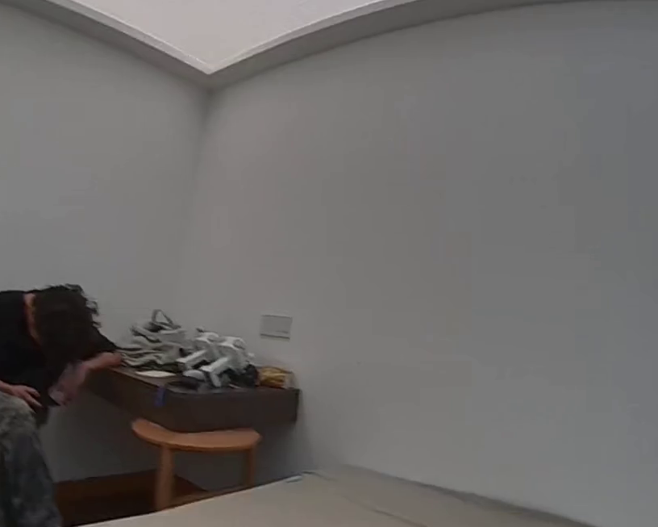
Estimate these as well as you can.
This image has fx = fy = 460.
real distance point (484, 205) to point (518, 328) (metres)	0.44
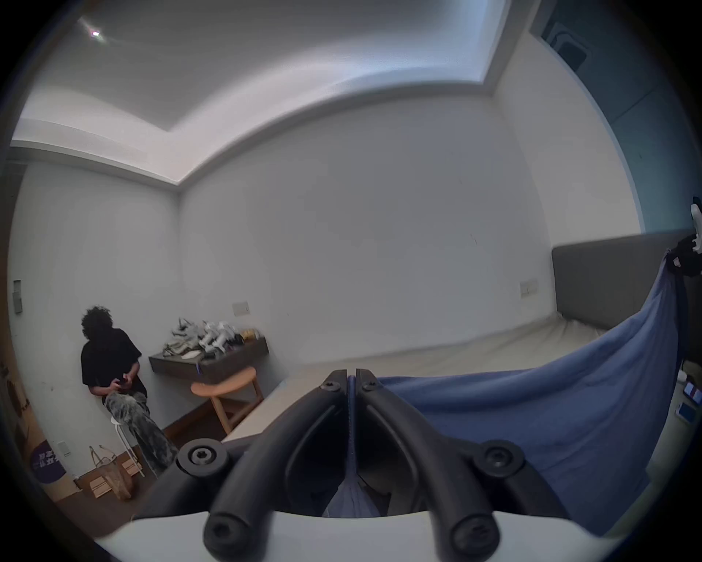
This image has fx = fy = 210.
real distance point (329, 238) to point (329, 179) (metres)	0.44
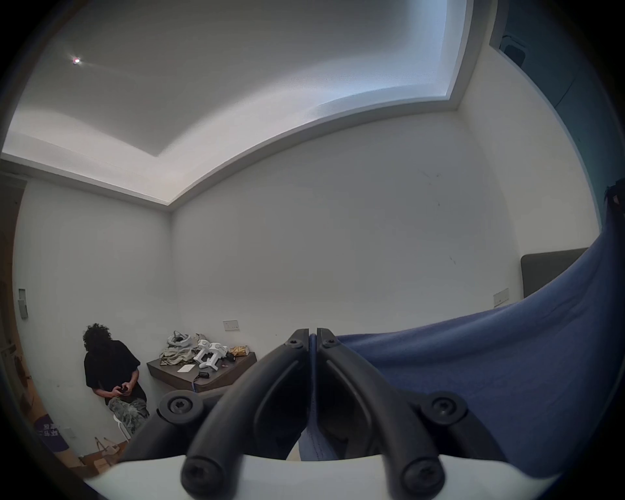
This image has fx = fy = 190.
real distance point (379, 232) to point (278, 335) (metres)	1.07
